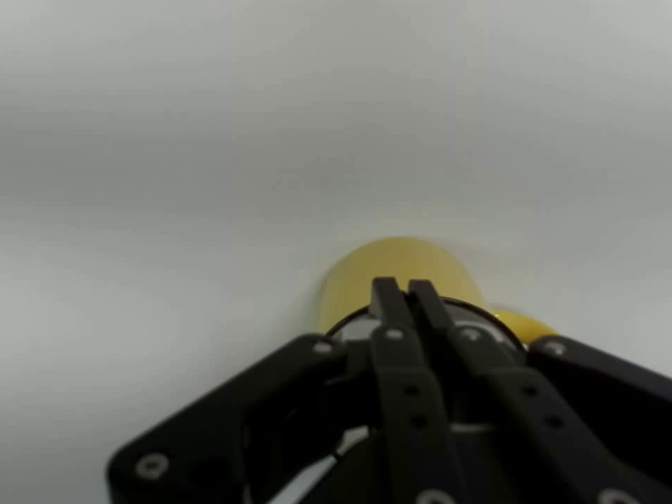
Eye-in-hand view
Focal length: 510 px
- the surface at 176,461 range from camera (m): 0.08
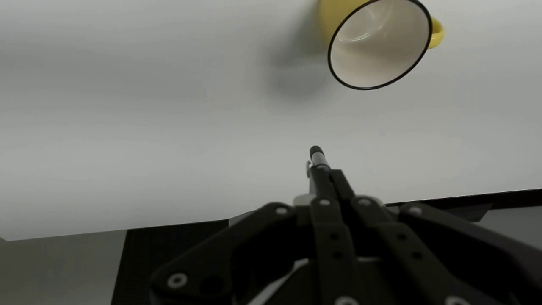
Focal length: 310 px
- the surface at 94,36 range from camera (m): 0.35
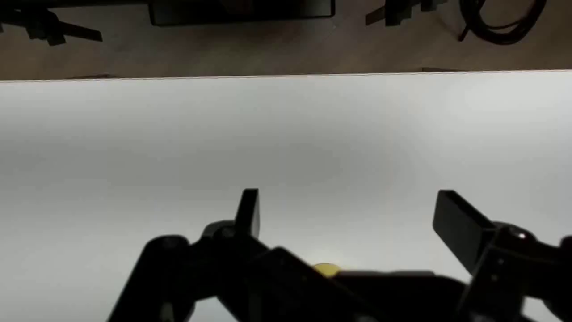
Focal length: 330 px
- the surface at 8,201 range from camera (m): 0.49
